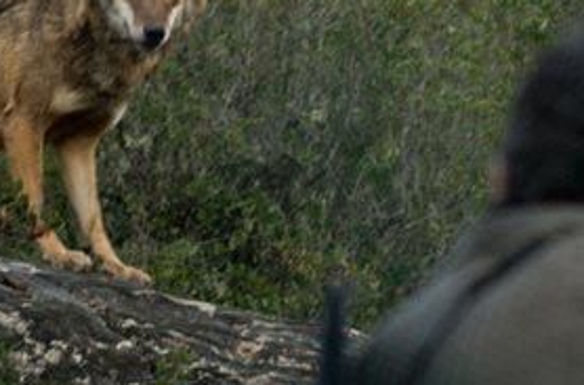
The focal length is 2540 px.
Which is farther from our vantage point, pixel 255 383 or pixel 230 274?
pixel 230 274

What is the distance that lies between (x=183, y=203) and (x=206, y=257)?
0.65m

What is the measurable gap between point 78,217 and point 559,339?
8.80 m

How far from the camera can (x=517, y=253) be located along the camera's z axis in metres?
2.84

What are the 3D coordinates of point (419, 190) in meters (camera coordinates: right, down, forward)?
(0.67, -0.01, 13.39)

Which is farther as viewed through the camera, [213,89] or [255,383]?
[213,89]

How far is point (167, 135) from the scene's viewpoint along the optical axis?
12.9 metres

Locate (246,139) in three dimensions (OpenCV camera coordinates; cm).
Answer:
(-24, -28, 1334)

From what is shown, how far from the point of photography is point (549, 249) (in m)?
2.80

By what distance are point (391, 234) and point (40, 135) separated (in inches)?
92.1

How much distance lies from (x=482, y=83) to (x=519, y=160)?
36.7ft

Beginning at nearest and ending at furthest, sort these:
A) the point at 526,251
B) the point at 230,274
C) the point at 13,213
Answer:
the point at 526,251, the point at 13,213, the point at 230,274

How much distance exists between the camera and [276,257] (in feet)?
39.8

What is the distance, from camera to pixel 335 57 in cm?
1415

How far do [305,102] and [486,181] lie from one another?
1165 mm

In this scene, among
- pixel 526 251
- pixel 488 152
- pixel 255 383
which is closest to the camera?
pixel 526 251

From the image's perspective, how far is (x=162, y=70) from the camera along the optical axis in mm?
13570

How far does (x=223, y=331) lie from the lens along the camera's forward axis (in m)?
9.04

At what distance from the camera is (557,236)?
2.80 m

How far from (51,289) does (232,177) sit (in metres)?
4.37

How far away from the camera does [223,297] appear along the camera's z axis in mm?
11267

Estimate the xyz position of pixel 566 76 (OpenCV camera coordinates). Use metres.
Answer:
(0.31, -0.13, 2.87)

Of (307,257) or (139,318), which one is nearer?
(139,318)
